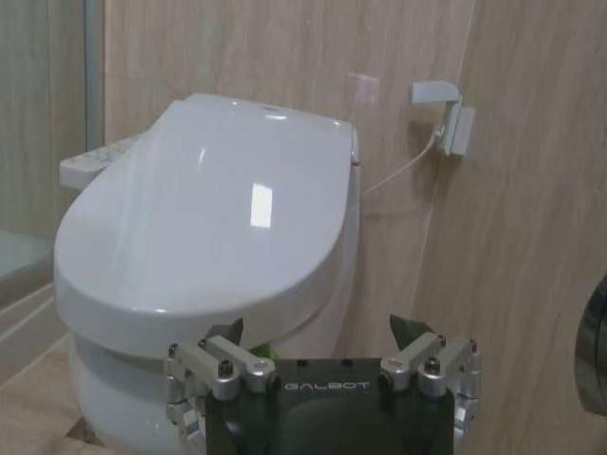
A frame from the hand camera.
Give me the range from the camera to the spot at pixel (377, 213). The depth is 973 mm.
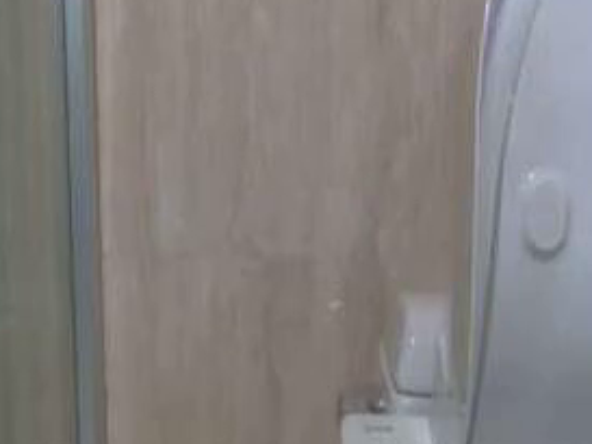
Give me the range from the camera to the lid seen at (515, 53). The depth is 584 mm.
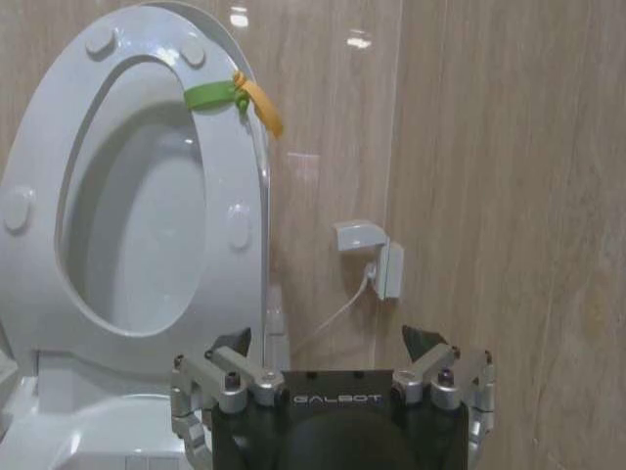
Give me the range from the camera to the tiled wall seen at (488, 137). The depth is 486 mm.
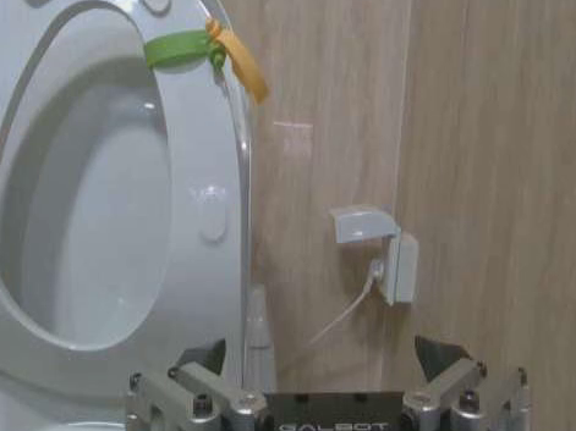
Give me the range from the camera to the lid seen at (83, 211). The depth is 544 mm.
